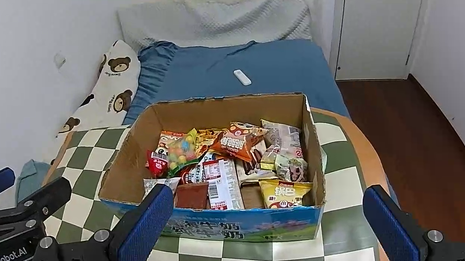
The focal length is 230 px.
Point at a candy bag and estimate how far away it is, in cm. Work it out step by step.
Position in the image: (280, 194)
Endpoints: (262, 193), (306, 193)
Span in the image = 306 − 262 = 44 px
True span ≈ 6.6 cm
Distance from the camera = focal length × true span ÷ span in the image = 230 × 6.6 ÷ 44 = 34.5 cm
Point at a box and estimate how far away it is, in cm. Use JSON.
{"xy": [122, 187], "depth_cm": 32.5}
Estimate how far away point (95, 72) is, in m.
1.18
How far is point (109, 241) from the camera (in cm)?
6.1
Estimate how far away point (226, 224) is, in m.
0.28
